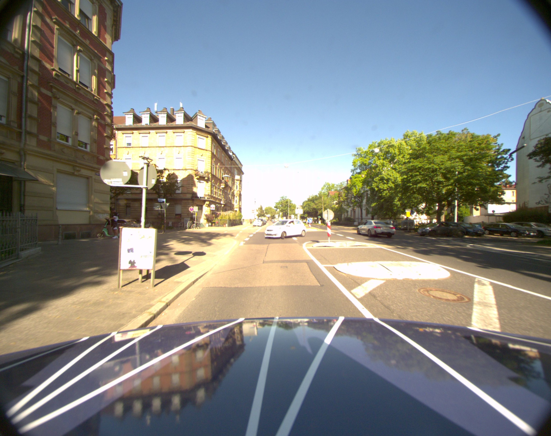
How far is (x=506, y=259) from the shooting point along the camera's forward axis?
8.47 meters

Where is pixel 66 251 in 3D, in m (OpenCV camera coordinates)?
(-8.74, 1.28, 8.06)

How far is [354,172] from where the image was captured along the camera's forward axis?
46.5 meters

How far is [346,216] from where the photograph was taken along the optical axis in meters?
59.3

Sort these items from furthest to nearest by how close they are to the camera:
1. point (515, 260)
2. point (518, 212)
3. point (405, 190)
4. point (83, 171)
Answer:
1. point (518, 212)
2. point (405, 190)
3. point (83, 171)
4. point (515, 260)

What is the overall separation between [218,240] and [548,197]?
23.1 m

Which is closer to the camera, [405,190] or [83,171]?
[83,171]

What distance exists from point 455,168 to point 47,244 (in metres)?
30.3

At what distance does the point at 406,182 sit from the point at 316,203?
45.9 m

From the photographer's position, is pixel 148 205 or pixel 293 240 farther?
pixel 148 205

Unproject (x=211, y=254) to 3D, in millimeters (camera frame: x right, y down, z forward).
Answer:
(-3024, 1571, 8965)

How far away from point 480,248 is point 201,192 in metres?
31.8

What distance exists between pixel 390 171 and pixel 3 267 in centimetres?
4000

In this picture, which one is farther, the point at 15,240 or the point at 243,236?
the point at 243,236

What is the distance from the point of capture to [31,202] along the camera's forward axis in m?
8.94

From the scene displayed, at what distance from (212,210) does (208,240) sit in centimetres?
2043

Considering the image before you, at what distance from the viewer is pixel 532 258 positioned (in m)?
8.91

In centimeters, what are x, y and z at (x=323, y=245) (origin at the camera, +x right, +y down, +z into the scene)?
(263, 140, 1077)

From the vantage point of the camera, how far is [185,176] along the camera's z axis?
29998 millimetres

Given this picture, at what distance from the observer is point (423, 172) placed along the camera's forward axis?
2076 cm

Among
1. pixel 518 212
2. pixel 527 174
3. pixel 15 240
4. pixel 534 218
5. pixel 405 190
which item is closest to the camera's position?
pixel 15 240

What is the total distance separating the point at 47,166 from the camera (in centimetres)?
953

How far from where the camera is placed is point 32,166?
898cm
